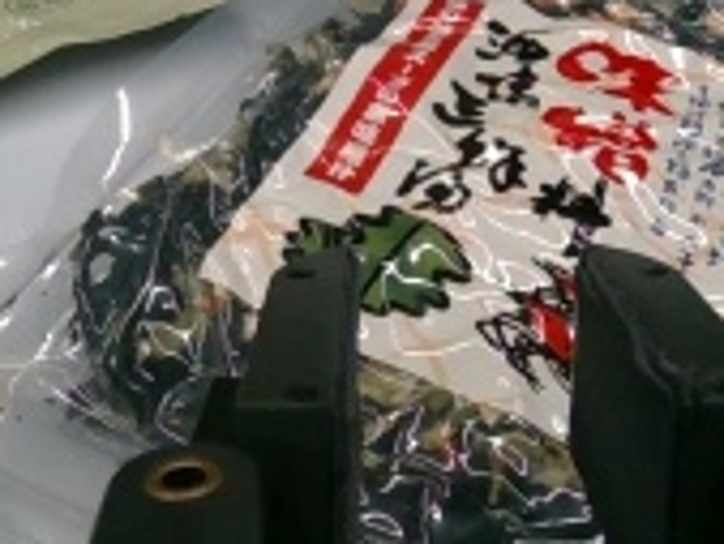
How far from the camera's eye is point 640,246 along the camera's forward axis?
0.628 ft

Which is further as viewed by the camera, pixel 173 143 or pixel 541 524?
pixel 173 143

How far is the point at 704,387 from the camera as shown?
72mm

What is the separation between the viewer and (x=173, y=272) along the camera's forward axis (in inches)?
7.00

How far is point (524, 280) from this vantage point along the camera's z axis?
0.183 meters

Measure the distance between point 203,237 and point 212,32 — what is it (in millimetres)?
90

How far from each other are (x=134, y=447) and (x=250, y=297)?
0.113 feet

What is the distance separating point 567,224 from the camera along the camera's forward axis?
0.631 feet

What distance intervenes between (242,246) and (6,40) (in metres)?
0.099

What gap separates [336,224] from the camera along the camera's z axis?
0.618 feet

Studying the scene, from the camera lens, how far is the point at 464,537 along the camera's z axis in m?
0.152

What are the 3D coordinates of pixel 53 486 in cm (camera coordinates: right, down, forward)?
(-5.0, 3.5, 15.3)

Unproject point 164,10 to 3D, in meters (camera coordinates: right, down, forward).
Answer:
(-0.050, -0.067, 0.237)

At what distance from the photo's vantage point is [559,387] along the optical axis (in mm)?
169

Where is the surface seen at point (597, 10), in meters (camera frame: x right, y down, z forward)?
(0.062, -0.069, 0.242)

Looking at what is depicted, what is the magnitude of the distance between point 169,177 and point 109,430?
5.7 cm

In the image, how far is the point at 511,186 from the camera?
198 mm

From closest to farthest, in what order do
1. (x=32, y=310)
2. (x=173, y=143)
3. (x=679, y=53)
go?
(x=32, y=310) → (x=173, y=143) → (x=679, y=53)

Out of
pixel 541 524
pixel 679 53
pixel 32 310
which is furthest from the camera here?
pixel 679 53

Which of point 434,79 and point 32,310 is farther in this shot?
point 434,79

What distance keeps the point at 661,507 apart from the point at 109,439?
0.108 meters

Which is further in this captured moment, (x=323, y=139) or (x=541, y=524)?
(x=323, y=139)

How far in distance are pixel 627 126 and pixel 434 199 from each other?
0.053 metres
